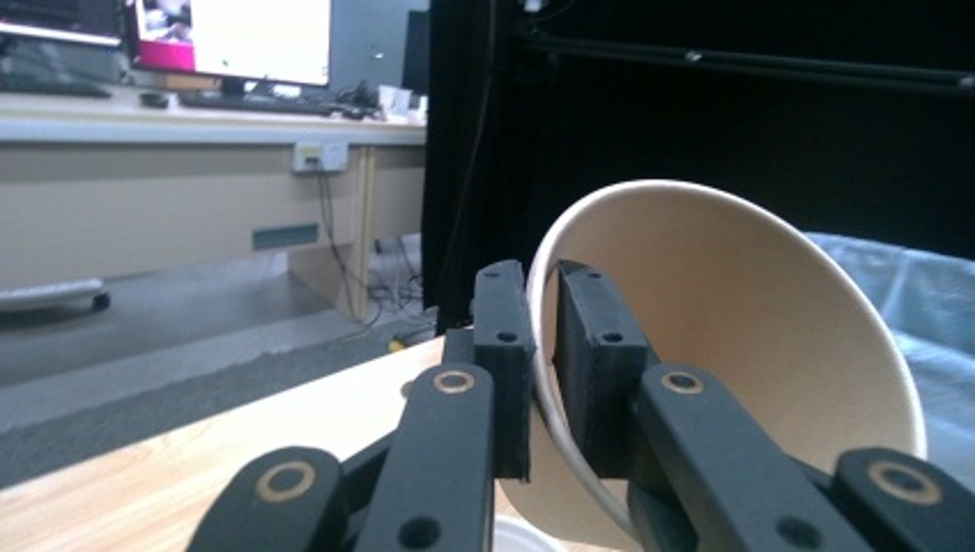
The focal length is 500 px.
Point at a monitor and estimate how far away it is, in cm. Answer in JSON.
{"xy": [235, 40], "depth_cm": 158.8}
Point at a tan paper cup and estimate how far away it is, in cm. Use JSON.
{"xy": [808, 327], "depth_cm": 14.6}
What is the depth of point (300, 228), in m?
1.61
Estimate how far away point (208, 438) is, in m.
0.46
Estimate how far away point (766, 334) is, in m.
0.16
